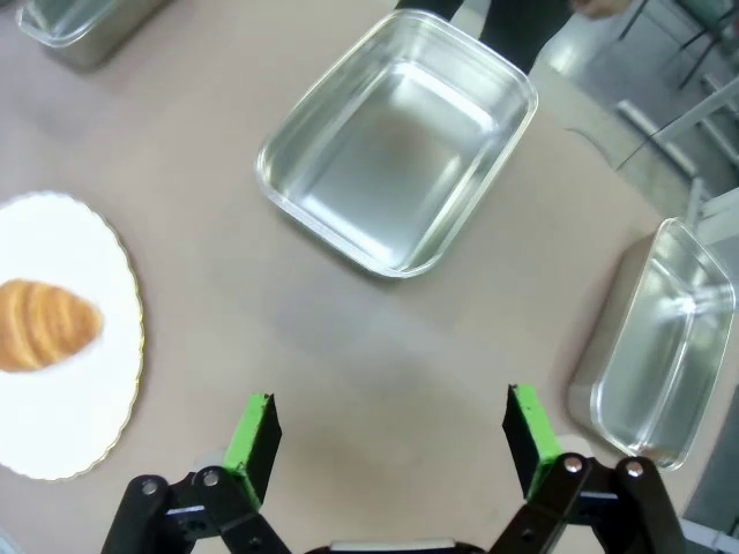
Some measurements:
**I need to know which is nearer the camera, the spot at x=662, y=83 or the spot at x=658, y=432.
a: the spot at x=658, y=432
b: the spot at x=662, y=83**
a

**Is the gap between the camera and the spot at x=590, y=352 smaller than 70 cm?
a: No
b: Yes**
b

**What depth does the camera see the spot at x=396, y=125 at?
a: 30.7 cm
b: 47.6 cm**
a

**Calculate the distance from the spot at x=419, y=362 to the spot at x=662, y=83.
a: 214.8 cm
b: 380.8 cm**
a

**Now find how far the spot at x=590, y=352 is from the spot at x=658, y=432.
a: 5.8 cm
b: 11.4 cm**
b

**Can you estimate how far the spot at x=396, y=125 is from the spot at x=553, y=354?
a: 13.1 cm
b: 21.5 cm**
b

**Depth reading at the spot at x=553, y=354?
a: 29.5 cm
b: 204.9 cm
c: 107.3 cm
d: 56.2 cm**
a

